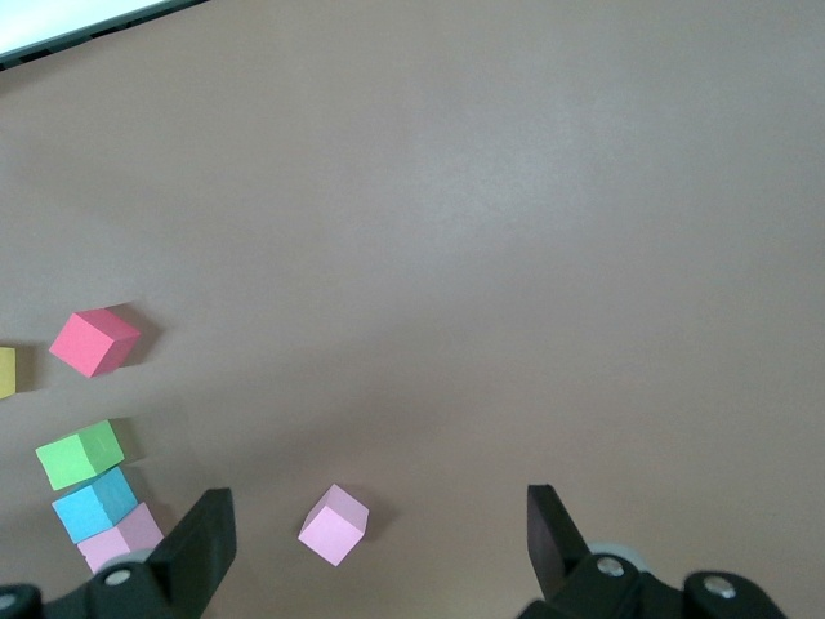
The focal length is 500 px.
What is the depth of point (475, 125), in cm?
61.9
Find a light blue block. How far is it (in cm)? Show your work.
Pixel: (101, 502)
Edge pixels: (84, 482), (107, 529)
Size in pixels = √((107 − 84)² + (529 − 482)²) = 52 px
True size ≈ 6.5 cm
Distance = focal length × true size / size in pixels = 500 × 6.5 / 52 = 62.5 cm
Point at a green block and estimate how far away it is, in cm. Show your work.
Pixel: (87, 451)
Edge pixels: (71, 435), (90, 477)
Size in pixels = √((90 − 71)² + (477 − 435)²) = 46 px
True size ≈ 5.8 cm
Distance = focal length × true size / size in pixels = 500 × 5.8 / 46 = 63.0 cm
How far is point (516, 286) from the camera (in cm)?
64.0
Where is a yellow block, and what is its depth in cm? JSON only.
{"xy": [7, 353], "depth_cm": 65.3}
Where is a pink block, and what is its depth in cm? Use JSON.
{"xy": [135, 531], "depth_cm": 65.1}
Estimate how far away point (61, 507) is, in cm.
62.3
